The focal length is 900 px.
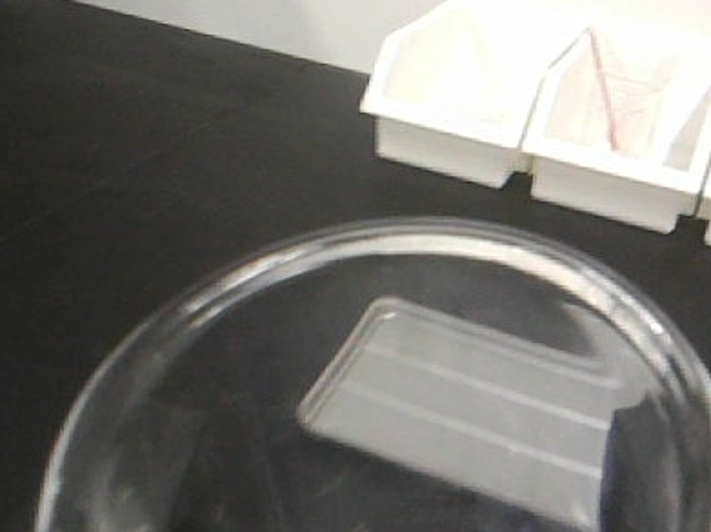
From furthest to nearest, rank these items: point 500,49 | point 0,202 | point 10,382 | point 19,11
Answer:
point 19,11, point 500,49, point 0,202, point 10,382

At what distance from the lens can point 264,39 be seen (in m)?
1.124

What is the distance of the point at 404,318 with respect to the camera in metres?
0.119

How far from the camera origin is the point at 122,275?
0.680 metres

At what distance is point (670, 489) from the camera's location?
9.5 centimetres

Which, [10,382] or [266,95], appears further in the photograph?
[266,95]

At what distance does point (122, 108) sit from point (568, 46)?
0.457 m

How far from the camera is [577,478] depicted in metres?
0.113

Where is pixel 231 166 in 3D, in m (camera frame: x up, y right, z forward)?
(0.094, -0.115, 0.843)

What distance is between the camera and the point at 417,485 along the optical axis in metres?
0.120

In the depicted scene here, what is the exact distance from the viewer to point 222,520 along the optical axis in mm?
111

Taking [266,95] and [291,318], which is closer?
[291,318]

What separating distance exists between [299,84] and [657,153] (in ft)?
1.336

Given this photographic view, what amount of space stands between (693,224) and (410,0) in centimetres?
42.1

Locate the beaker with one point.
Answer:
(380, 518)

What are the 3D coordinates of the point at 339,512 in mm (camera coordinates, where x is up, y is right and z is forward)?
(-32, -2, 118)

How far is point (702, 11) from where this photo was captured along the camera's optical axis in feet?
2.882
